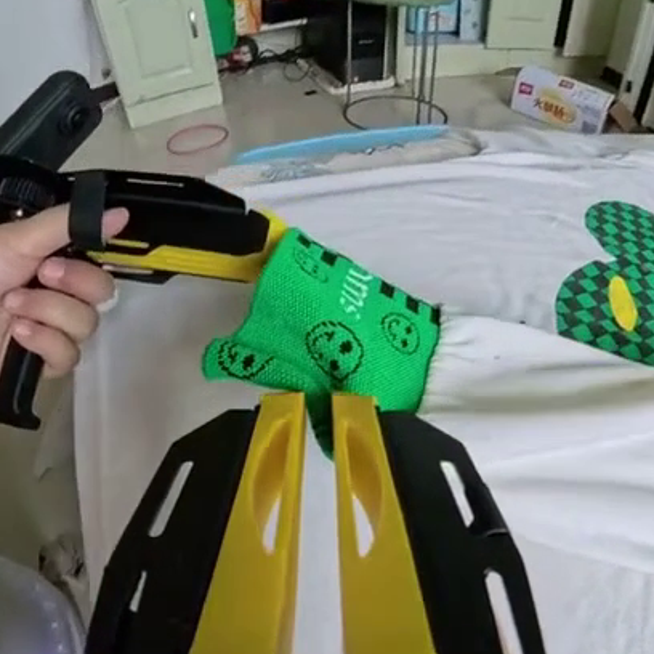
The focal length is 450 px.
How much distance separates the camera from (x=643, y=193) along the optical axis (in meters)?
0.471

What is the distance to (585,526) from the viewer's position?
0.748 feet

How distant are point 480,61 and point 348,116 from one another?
945mm

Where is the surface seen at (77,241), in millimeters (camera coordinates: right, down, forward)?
(-115, -43, 195)

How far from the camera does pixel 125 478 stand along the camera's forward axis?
261mm

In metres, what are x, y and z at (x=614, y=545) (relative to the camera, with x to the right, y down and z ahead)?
(0.174, 0.123, 0.218)

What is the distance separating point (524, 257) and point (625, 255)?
115mm

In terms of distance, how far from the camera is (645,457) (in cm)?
25.5

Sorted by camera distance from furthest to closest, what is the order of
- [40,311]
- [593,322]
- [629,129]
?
[629,129] > [593,322] > [40,311]

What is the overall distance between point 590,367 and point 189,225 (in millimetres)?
275

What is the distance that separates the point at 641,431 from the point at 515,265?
0.178 meters

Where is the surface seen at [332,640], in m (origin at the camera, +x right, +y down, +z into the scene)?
(0.003, 0.160, 0.198)

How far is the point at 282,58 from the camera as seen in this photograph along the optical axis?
248.3cm

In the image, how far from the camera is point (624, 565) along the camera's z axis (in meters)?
0.210

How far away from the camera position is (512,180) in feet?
1.545

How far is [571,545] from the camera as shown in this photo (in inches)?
8.71

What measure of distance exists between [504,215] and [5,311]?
0.415m

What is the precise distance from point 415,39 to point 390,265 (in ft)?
7.394

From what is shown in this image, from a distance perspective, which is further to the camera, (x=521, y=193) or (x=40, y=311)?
(x=521, y=193)

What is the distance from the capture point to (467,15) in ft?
6.845

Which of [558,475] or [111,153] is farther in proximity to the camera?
[111,153]

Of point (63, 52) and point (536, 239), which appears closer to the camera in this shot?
point (536, 239)

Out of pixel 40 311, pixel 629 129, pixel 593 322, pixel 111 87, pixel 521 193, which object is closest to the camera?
pixel 40 311
